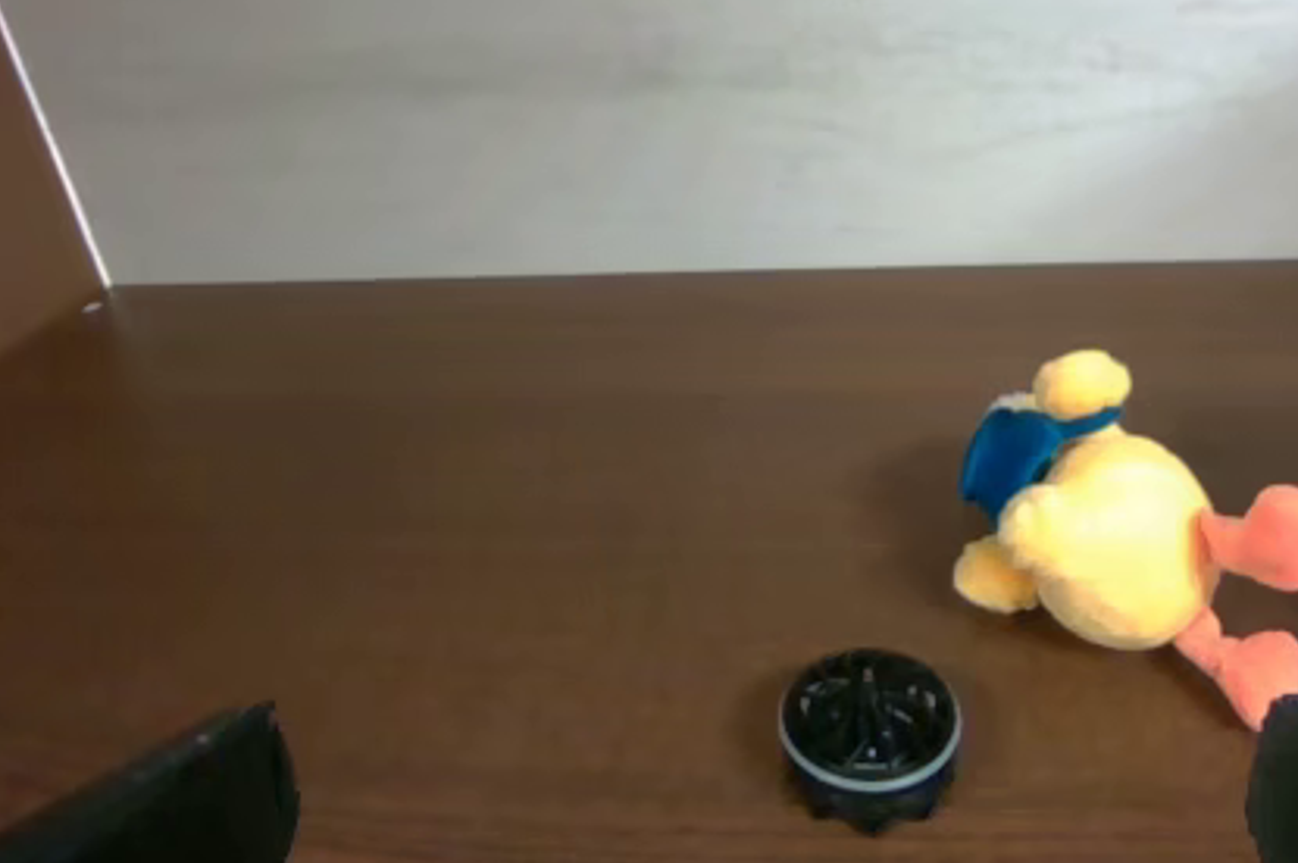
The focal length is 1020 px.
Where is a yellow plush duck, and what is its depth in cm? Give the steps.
Position in the image: (1111, 548)
Edge pixels: (973, 448), (1290, 589)
Size in the image = √((1290 − 973)² + (589 − 448)²) = 347 px
True size ≈ 10.7 cm
Depth = focal length × true size ÷ size in the image = 1020 × 10.7 ÷ 347 = 31.5 cm
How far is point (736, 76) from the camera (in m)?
0.574
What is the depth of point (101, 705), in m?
0.344
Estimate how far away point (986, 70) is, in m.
0.558
